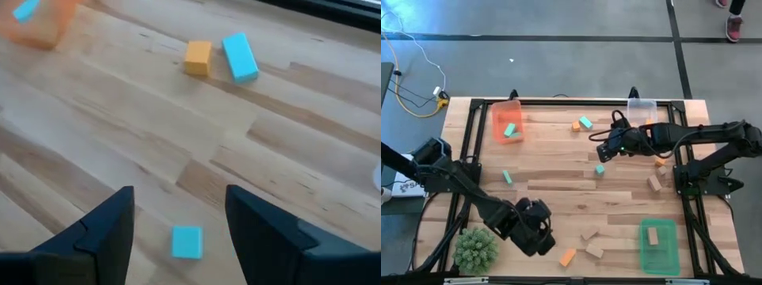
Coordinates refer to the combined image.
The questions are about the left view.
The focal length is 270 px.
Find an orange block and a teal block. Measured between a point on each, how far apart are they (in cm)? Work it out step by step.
Orange block: at (198, 58), depth ≈ 33.2 cm
Teal block: at (240, 56), depth ≈ 33.6 cm
Gap in the image plane ≈ 5.3 cm
Depth gap = 33.6 - 33.2 = 0.4 cm
Total distance = sqrt(gap in the image plane^2 + depth gap^2) = sqrt(5.3^2 + 0.4^2) = 5.3 cm
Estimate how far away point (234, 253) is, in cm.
28.9
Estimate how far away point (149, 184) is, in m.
0.333
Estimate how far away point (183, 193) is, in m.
0.320
